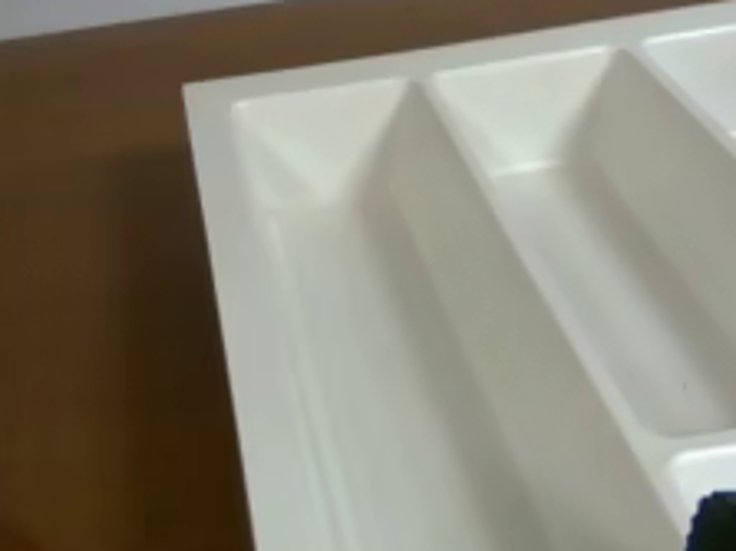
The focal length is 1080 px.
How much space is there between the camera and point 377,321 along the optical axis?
385 millimetres

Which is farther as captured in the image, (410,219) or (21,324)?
(410,219)

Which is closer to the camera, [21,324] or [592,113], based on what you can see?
[21,324]

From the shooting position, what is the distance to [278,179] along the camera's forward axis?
1.416ft

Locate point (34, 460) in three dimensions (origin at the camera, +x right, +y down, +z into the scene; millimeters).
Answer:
(-107, 60, 338)

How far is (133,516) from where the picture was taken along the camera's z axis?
32.0cm

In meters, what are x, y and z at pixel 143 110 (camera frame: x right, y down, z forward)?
(-0.111, -0.081, 0.517)

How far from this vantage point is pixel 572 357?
30.0 centimetres

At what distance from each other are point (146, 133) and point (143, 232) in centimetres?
8.2

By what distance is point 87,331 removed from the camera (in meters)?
0.386

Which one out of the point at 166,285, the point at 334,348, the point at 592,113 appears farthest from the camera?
the point at 592,113

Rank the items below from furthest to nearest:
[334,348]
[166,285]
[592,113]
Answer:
[592,113] → [166,285] → [334,348]

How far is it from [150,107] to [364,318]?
0.195m

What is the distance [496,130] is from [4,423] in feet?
0.731

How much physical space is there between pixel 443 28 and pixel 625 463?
343 mm

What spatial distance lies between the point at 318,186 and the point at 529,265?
0.131 metres

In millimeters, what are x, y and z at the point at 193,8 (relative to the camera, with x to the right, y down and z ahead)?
(-101, -155, 605)

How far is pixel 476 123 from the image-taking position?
438 mm

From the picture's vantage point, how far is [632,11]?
0.572 metres

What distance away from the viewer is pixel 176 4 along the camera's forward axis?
602 mm

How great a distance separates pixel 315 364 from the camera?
1.211 ft

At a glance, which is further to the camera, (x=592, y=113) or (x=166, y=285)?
(x=592, y=113)

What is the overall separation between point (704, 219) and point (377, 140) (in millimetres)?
122
